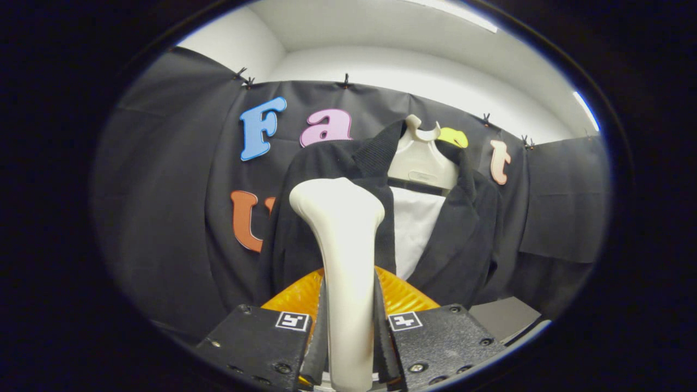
The steamer at [343, 256] has a depth from the camera of 11.7 cm.
Pixel [282, 140] has a depth from the camera of 69.7 cm.
Pixel [300, 102] has a depth from the camera of 70.7 cm.
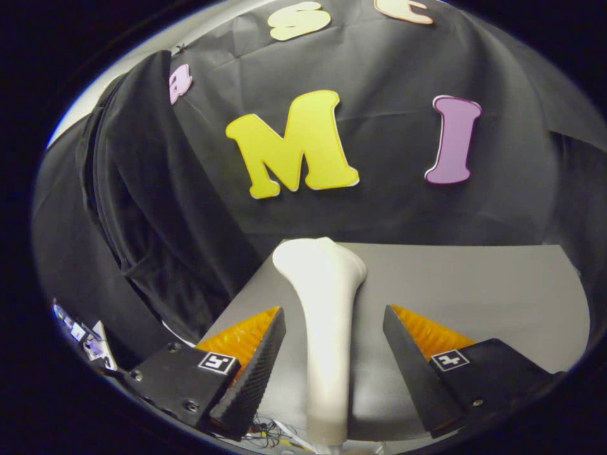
Pixel [466, 188] has a depth from the camera of 47.3 cm.
The flat grey table at [482, 285] has a depth from the camera of 18.0 cm.
Pixel [231, 132] has a depth from the camera of 52.8 cm.
